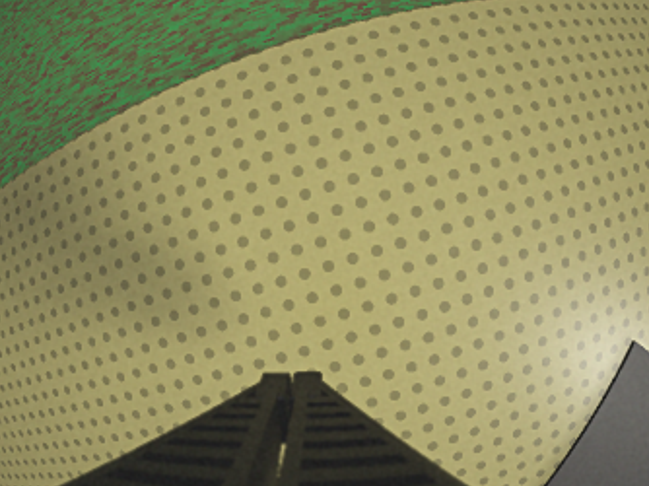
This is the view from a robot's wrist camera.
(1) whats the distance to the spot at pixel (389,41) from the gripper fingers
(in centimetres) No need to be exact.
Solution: 15
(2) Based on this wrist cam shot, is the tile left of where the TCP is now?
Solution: no
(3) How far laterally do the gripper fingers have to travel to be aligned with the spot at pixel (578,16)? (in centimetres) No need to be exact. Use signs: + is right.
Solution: 14
